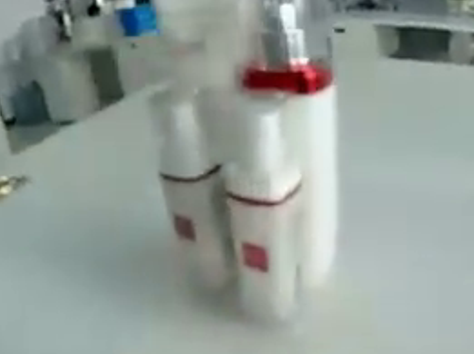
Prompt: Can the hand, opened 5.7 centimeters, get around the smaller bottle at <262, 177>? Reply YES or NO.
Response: YES

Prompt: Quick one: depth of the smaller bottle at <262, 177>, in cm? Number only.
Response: 15

